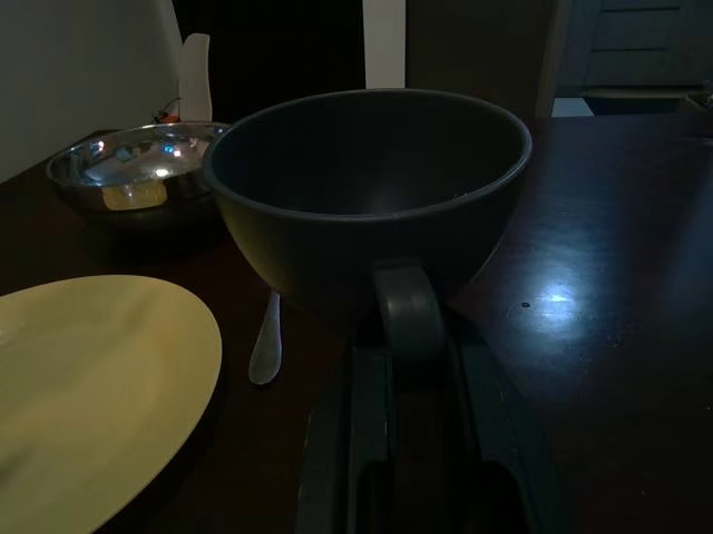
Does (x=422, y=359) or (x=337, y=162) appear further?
(x=337, y=162)

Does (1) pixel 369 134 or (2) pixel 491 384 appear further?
(1) pixel 369 134

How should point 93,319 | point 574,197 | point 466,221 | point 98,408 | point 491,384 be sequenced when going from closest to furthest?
point 491,384 → point 466,221 → point 98,408 → point 93,319 → point 574,197

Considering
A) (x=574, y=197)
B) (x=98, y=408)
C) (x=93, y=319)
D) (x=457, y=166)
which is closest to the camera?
(x=457, y=166)

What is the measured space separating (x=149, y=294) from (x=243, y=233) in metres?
0.22

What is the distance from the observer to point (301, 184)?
167 mm

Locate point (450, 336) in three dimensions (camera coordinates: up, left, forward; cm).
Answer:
(-1.5, -1.9, 9.0)

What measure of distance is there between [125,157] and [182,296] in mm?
206

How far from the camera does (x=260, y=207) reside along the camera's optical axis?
99 millimetres

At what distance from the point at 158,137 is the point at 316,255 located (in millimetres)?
404

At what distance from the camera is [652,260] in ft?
1.06

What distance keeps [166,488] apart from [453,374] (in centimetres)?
17.4

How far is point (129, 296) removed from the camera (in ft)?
0.99

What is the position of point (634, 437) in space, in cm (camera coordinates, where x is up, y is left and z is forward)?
(-8.2, -12.8, 20.7)

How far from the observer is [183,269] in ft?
1.15

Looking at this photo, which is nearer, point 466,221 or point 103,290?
point 466,221

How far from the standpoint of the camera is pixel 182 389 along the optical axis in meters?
0.23

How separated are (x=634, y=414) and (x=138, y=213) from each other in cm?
34.0

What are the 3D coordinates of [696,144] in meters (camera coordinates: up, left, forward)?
(0.134, -0.394, 0.520)

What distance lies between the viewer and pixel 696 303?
281 mm

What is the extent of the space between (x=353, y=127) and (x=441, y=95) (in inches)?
1.32

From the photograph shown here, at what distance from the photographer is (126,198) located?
0.33m

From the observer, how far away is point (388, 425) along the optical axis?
70 millimetres
